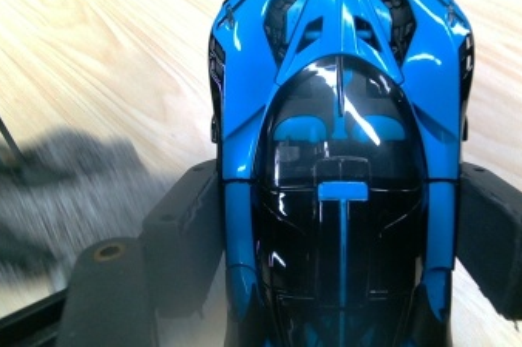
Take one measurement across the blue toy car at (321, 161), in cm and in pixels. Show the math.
True size ≈ 5.6 cm
Edge pixels: (218, 161), (459, 161)
Apparent size = 459 - 218 = 241 px
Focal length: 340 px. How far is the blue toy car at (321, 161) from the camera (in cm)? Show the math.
Depth = focal length × true size / apparent size = 340 × 5.6 / 241 = 7.9 cm
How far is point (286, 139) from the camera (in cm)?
7.6
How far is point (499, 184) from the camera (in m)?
0.077
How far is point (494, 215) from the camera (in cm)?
6.9
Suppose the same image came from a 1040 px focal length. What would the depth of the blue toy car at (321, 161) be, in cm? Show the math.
Depth = focal length × true size / apparent size = 1040 × 5.6 / 241 = 24.2 cm
